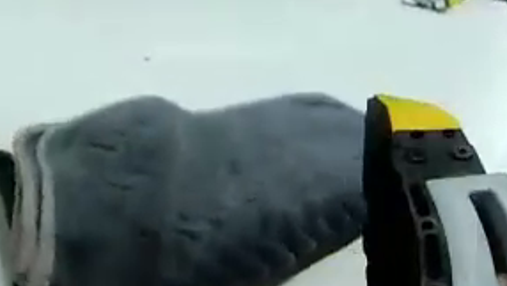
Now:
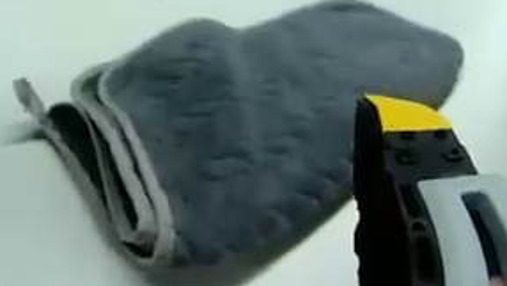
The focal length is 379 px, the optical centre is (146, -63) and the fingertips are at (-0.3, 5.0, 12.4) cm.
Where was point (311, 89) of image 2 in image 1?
[247, 177]
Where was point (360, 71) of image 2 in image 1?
[308, 164]
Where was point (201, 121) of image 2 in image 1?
[119, 193]
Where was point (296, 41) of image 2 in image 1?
[249, 129]
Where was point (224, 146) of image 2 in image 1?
[133, 219]
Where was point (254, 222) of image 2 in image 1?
out of view
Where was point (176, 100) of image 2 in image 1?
[104, 169]
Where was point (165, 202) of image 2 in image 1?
[50, 255]
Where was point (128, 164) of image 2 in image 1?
[33, 216]
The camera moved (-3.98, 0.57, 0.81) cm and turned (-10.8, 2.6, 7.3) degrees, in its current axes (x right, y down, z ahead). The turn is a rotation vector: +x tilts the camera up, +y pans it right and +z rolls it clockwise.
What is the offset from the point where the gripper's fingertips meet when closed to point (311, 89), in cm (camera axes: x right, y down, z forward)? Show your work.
Match in image 1: (247, 177)
Lens distortion: large, but it has little effect on this depth
Without the rotation = (247, 177) rotated by (10.8, -2.6, -7.3) degrees = (243, 73)
Disparity in x = 243 - 311 = -68 px
Pixels from centre = 243 - 146 = 97 px
Depth = (focal length × move right - pixels from centre × move ahead) / disparity = (379 × (-3.98) - 97 × 0.81) / (-68) = (-1508.42 - 78.57) / (-68) = -1586.99 / (-68) = 23.3 cm
Right of the camera ≈ 11.6 cm
Down from the camera ≈ 10.7 cm
From the fingertips = (right, down, depth) - fingertips = (11.6, 10.7, 23.3) - (-0.3, 5.0, 12.4) = (11.9, 5.7, 10.9) cm
Between the fingers? no
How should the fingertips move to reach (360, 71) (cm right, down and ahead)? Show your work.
Match in image 1: (308, 164)
Lens distortion: large, but it has little effect on this depth
Without the rotation = (308, 164) rotated by (10.8, -2.6, -7.3) degrees = (296, 54)
Disparity in x = 296 - 360 = -64 px
Pixels from centre = 296 - 146 = 150 px
Depth = (focal length × move right - pixels from centre × move ahead) / disparity = (379 × (-3.98) - 150 × 0.81) / (-64) = (-1508.42 - 121.5) / (-64) = -1629.92 / (-64) = 25.5 cm
Right of the camera ≈ 17.2 cm
Down from the camera ≈ 10.8 cm
From the fingertips = (right, down, depth) - fingertips = (17.2, 10.8, 25.5) - (-0.3, 5.0, 12.4) = (17.5, 5.8, 13.1) cm
Between the fingers? no
